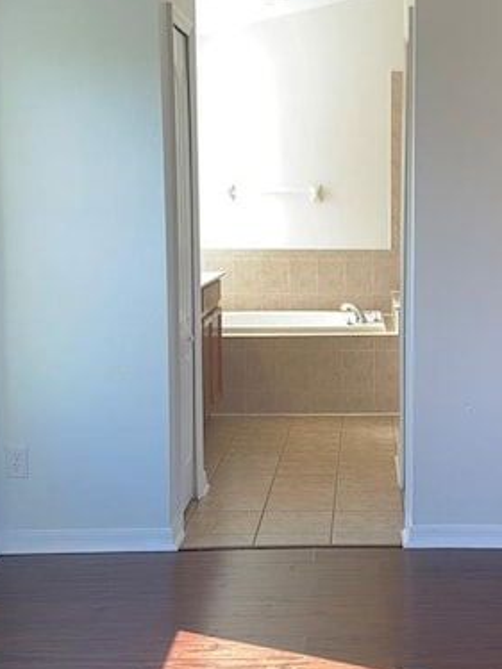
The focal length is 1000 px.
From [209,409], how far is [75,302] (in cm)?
244

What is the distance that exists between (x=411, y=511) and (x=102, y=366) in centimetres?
137

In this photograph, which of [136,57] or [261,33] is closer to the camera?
[136,57]

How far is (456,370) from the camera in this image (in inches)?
156

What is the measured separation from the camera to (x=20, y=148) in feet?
13.0

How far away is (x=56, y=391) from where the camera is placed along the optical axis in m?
4.06

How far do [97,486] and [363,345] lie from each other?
2714 millimetres

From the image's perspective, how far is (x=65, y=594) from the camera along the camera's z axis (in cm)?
375

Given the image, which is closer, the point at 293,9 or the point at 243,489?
the point at 243,489

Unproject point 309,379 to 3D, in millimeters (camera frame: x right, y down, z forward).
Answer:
(386, 284, 6462)

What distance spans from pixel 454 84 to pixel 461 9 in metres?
0.29

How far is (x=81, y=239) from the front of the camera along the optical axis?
397 centimetres

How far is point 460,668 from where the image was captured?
3.07 meters

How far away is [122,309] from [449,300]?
1.28 meters

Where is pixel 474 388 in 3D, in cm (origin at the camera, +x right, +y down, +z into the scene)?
(90, 22, 396)

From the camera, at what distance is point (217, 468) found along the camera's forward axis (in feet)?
17.5

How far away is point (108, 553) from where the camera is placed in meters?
4.14

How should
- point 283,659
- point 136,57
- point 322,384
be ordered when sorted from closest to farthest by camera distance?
point 283,659, point 136,57, point 322,384

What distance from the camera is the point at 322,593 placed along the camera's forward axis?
3.67m

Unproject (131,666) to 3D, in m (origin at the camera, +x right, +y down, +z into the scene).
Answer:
(-0.36, 1.02, 3.20)

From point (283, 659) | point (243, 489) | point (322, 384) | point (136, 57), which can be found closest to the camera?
point (283, 659)

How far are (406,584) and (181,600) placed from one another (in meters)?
0.82

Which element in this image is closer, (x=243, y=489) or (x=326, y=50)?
(x=243, y=489)
